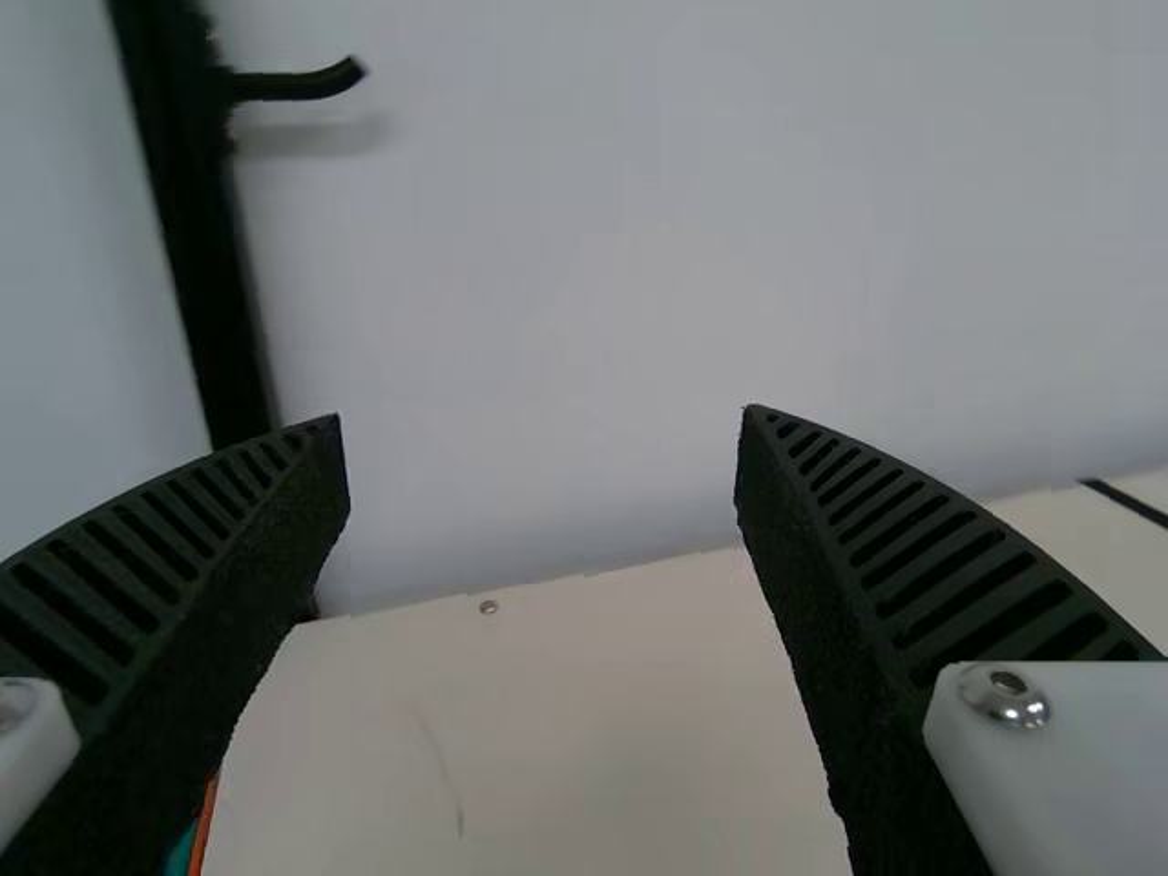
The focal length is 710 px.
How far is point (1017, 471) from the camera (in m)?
0.732
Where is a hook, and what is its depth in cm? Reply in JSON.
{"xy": [302, 84], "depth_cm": 45.8}
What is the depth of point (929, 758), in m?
0.066
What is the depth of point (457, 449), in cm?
57.8
